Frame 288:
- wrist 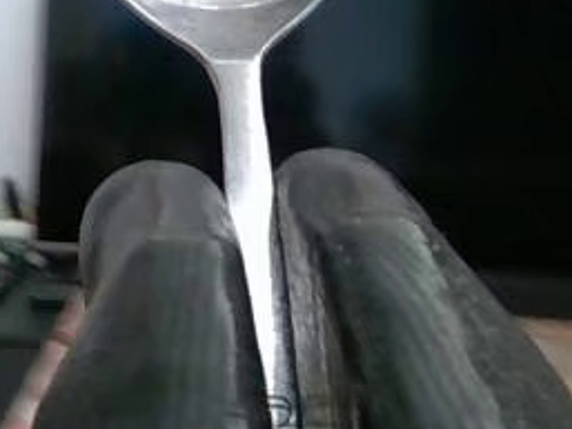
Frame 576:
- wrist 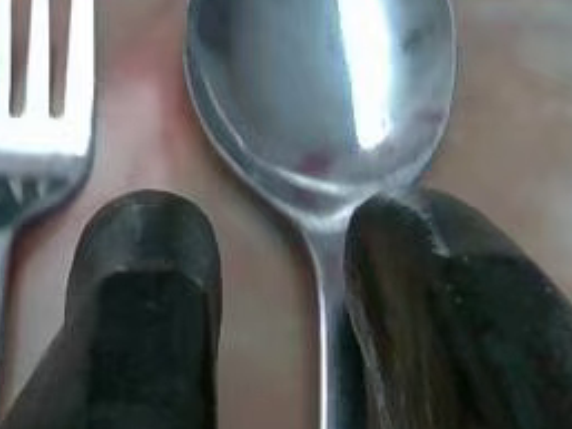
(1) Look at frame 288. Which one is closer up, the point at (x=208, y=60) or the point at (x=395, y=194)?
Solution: the point at (x=395, y=194)
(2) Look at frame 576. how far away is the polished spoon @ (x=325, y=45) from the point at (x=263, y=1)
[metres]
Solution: 0.013 m
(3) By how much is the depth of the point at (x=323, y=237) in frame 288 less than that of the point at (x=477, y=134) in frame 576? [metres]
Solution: 0.059 m
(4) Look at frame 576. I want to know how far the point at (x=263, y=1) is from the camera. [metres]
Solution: 0.147 m
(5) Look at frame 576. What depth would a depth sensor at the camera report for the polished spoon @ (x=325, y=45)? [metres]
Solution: 0.143 m
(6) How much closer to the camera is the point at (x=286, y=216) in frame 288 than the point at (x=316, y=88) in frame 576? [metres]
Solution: 0.050 m
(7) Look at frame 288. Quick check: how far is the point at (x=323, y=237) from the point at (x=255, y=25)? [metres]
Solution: 0.044 m
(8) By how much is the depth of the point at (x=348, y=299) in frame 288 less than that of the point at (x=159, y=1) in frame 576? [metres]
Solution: 0.073 m
